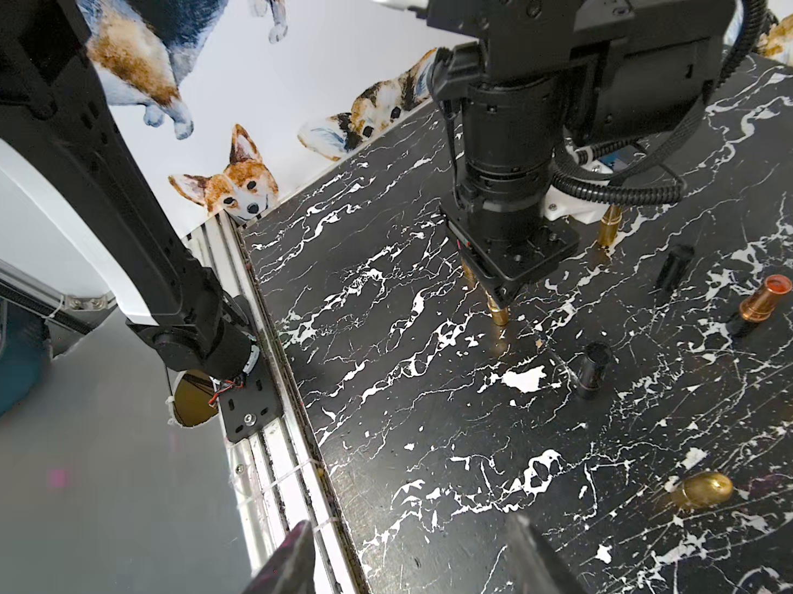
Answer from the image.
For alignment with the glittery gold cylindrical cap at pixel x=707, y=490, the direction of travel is right.
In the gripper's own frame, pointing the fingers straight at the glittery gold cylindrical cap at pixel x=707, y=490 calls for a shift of 19.0 centimeters to the right and 10.6 centimeters down.
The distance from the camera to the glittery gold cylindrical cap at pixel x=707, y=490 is 23.8 centimeters.
